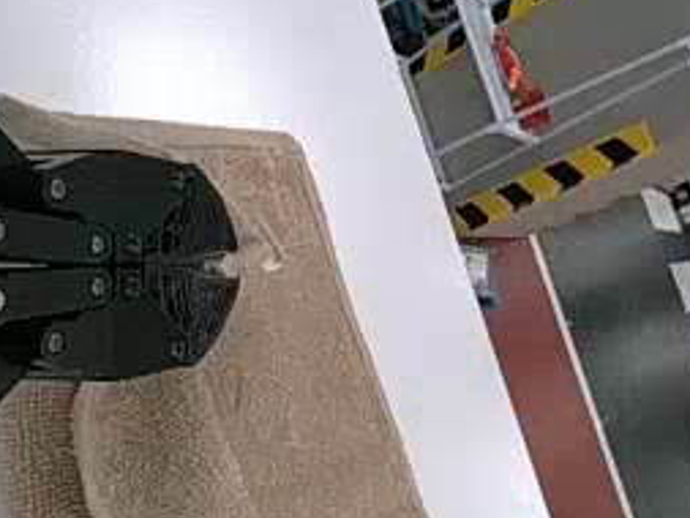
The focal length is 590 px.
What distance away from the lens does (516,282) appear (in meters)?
2.629

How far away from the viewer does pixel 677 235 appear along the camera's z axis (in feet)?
22.324

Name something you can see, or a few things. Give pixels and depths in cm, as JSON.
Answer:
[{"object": "towel", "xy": [306, 391], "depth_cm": 29.8}]

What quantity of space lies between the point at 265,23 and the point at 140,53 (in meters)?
0.107

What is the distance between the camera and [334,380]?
1.035 ft

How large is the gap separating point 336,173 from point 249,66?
0.081 m

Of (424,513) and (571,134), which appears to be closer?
(424,513)

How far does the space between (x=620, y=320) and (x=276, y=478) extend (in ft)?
12.859

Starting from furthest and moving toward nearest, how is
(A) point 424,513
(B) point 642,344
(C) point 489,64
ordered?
(B) point 642,344, (C) point 489,64, (A) point 424,513

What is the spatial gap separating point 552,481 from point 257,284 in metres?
2.294

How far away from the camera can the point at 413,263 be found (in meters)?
0.415

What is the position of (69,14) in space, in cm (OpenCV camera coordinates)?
(-12.0, -10.8, 28.3)

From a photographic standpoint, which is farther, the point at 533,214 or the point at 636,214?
the point at 636,214

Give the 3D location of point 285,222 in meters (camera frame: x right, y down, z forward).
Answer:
(-0.031, -0.020, 0.332)

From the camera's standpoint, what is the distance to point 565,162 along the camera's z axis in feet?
6.235

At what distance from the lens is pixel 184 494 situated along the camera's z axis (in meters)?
0.232

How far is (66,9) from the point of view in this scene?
283 millimetres

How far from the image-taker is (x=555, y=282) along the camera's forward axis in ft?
10.029
